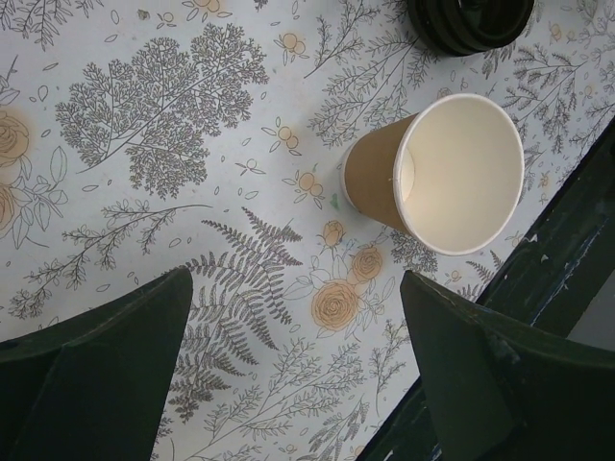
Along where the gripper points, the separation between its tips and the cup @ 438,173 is 0.130 m.
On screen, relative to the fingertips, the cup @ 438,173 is higher.
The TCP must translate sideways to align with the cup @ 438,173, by 0.102 m right.
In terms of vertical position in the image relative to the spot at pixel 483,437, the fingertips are further up.
